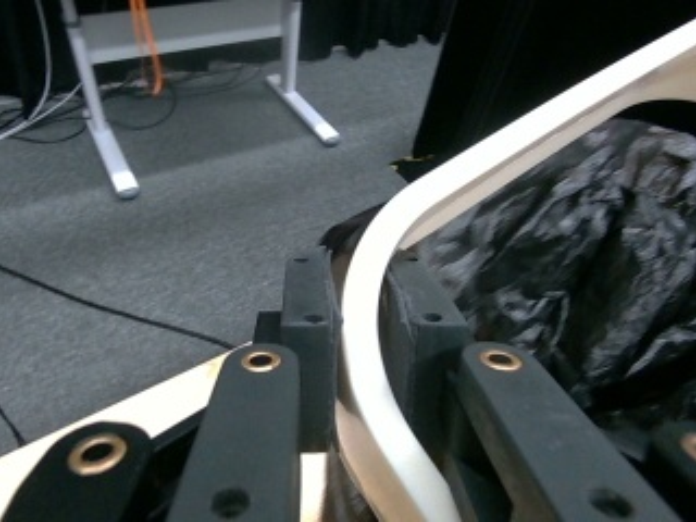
camera to the point at <494, 25> distance pls
Use a full sentence.
Answer:
In camera coordinates, the point at <494, 25> has a depth of 1.32 meters.
From the viewpoint of this shot, is the bag at <629, 270> under 0.08 meters away? (Y/N)
Answer:
N
Has the point at <468, 460> got more than 0.042 meters of space between it and the camera? (Y/N)
Answer:
Y
depth from camera for the point at <116, 83>
Use a full sentence.
Answer:
In camera coordinates, the point at <116, 83> has a depth of 1.77 meters.
If I'm looking through this camera, how far away is the point at <33, 414>? Use a full sentence.
Answer:
Judging by eye, the point at <33, 414> is 0.95 meters from the camera.
